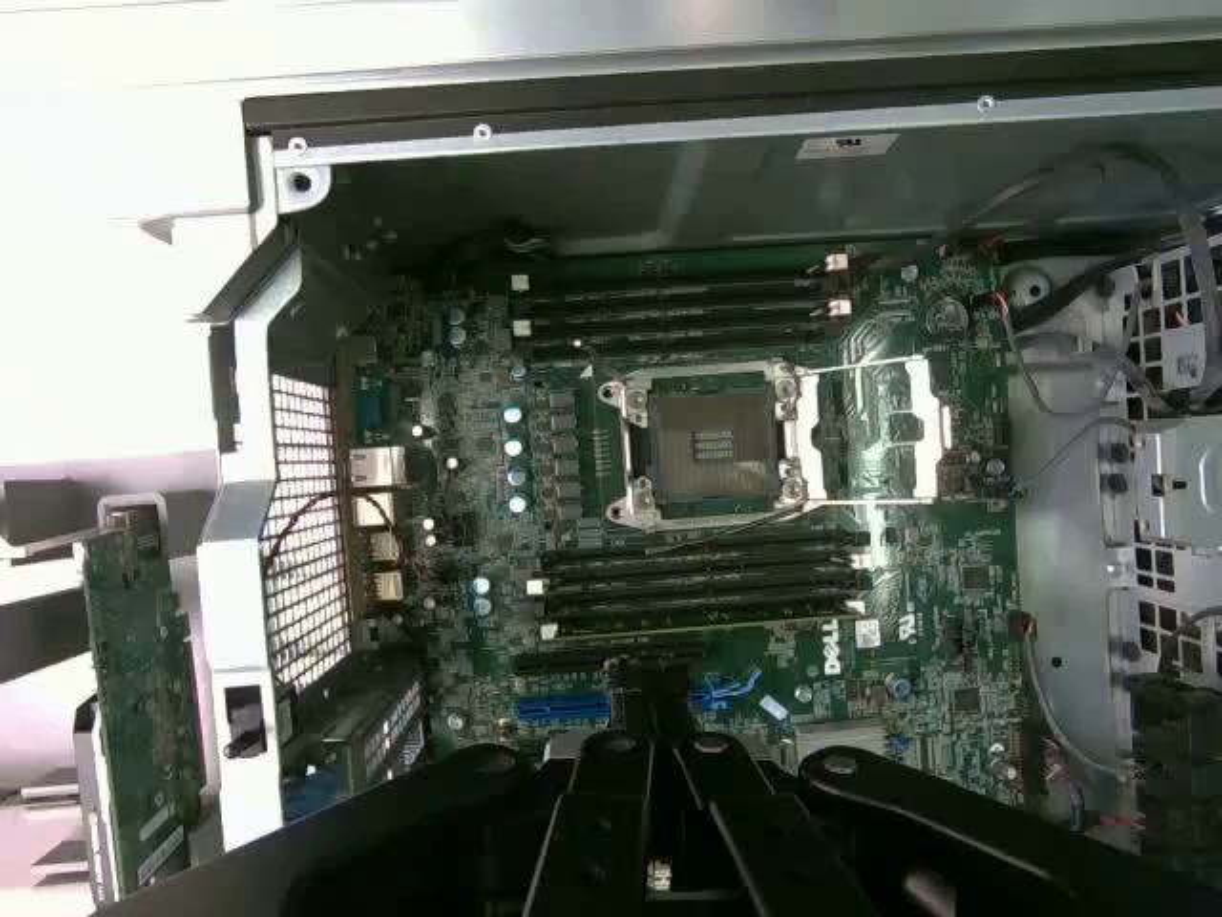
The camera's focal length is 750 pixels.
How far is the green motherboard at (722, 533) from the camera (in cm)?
34.7
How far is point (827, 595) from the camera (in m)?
0.351
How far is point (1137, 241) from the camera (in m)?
0.360
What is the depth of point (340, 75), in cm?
19.6
